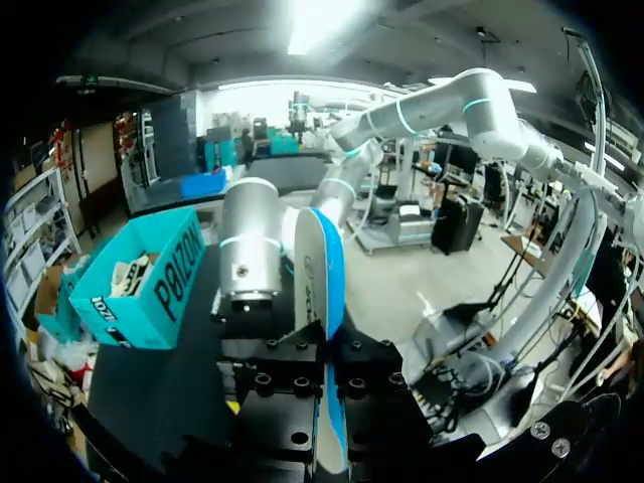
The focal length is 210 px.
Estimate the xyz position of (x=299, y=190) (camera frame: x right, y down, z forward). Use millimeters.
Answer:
(-175, -349, 1283)

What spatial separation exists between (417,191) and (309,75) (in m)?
3.264

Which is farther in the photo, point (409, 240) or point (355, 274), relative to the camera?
point (409, 240)

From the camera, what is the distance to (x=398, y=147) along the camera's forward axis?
5.885 ft

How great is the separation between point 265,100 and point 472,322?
4810 mm

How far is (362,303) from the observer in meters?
1.438

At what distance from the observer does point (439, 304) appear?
1.428 metres

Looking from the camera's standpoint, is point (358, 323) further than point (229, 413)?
Yes

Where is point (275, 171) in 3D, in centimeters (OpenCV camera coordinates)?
(-44.3, -63.7, 168.4)

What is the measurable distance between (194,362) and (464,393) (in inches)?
42.87

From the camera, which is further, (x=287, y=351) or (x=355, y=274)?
(x=355, y=274)

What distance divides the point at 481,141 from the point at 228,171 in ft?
5.849

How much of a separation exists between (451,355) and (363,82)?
4.924 meters

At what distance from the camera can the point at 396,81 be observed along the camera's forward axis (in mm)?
3513

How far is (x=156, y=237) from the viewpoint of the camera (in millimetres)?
552

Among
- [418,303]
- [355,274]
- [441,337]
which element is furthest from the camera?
[355,274]

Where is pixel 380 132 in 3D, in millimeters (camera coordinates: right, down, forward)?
(140, -301, 490)

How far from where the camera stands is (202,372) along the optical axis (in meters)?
0.297

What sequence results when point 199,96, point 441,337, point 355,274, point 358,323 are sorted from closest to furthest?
point 441,337 → point 358,323 → point 355,274 → point 199,96

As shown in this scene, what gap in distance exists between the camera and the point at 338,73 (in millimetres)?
3372

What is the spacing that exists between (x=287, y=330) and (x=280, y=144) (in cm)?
268.7

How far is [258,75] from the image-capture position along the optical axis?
3166 millimetres

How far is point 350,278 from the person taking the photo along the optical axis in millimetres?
1671
